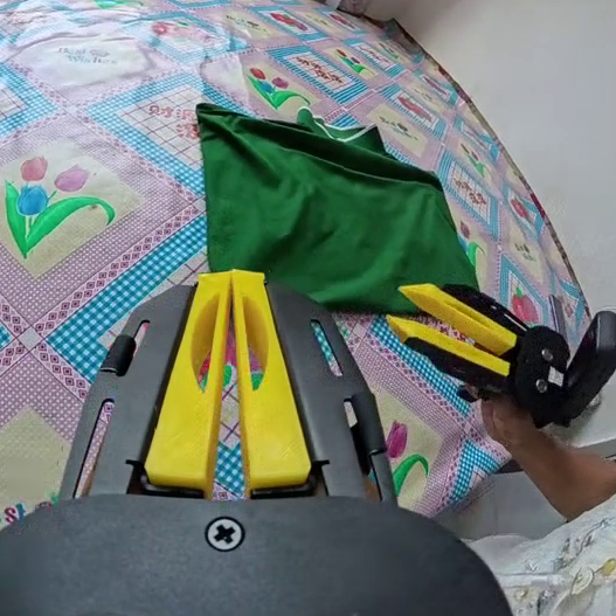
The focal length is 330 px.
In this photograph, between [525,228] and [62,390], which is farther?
[525,228]

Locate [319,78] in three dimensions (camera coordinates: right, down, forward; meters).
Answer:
(0.074, -0.760, 0.944)

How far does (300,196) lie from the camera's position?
601 mm

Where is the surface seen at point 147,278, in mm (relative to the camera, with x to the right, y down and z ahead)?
(-218, -39, 411)

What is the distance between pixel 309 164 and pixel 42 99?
0.586m

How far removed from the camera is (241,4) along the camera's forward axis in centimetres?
101.2

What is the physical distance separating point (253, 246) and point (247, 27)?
1004 millimetres

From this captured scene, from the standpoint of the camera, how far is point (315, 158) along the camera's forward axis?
0.683 meters

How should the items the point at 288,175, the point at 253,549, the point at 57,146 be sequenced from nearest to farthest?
1. the point at 253,549
2. the point at 57,146
3. the point at 288,175

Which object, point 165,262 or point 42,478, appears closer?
point 42,478

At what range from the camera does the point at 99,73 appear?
50.9 cm

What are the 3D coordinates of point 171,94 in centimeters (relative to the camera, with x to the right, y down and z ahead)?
(-28.5, -47.8, 58.5)

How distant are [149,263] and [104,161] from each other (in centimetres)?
22.0

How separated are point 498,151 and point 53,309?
2096 mm

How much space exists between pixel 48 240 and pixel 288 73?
0.878m

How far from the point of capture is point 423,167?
997 mm

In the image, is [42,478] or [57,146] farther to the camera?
[57,146]

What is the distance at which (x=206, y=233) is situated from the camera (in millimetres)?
490

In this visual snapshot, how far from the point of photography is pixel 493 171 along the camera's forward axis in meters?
1.420

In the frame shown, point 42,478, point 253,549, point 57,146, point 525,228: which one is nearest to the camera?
point 253,549

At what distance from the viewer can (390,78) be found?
4.335 feet

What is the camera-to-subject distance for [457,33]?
161.9 cm

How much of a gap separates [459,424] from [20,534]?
74.2cm
